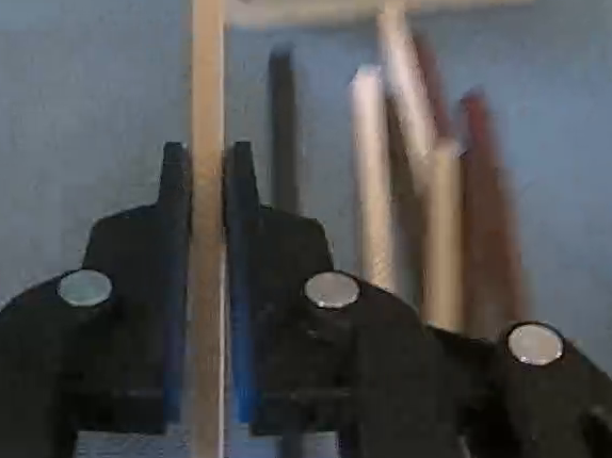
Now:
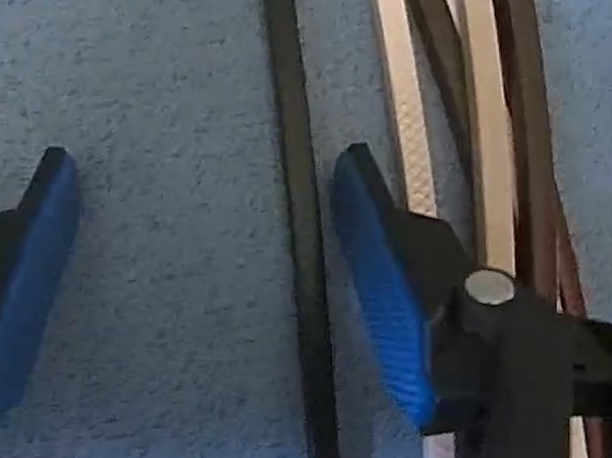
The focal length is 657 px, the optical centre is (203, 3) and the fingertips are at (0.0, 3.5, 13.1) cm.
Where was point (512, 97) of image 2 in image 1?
[464, 249]
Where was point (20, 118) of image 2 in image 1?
[70, 226]
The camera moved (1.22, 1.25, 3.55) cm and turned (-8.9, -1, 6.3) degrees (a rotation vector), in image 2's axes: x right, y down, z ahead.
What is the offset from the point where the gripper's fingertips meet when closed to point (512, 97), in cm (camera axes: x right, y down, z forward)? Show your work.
Same point in image 1: (464, 249)
Lens distortion: too large to triangulate
Estimated depth ≈ 12.4 cm
Right of the camera ≈ 6.4 cm
Down from the camera ≈ 1.9 cm
From the fingertips = (right, down, depth) − fingertips = (6.4, 1.9, 12.4) − (0.0, 3.5, 13.1) = (6.4, -1.6, -0.7) cm
If I closed now, would that point be between the fingertips? no
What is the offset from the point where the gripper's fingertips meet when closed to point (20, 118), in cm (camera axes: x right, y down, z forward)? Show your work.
Same point in image 1: (70, 226)
Lens distortion: large, but it has little effect on this depth
Without the rotation = (70, 226) rotated by (8.9, 1, -6.3) degrees = (106, 129)
Disparity in x = 106 − 20 = 86 px
Pixels from centre = 106 − 203 = -97 px
Depth = (focal length × move right − pixels from centre × move ahead) / disparity = (657 × 1.22 − (-97) × 3.55) / 86 = (801.54 − (-344.35)) / 86 = 1145.89 / 86 = 13.3 cm
Right of the camera ≈ -3.9 cm
Down from the camera ≈ 2.4 cm
From the fingertips = (right, down, depth) − fingertips = (-3.9, 2.4, 13.3) − (0.0, 3.5, 13.1) = (-3.9, -1.1, 0.2) cm
If I closed now, would that point be between the fingertips? maybe
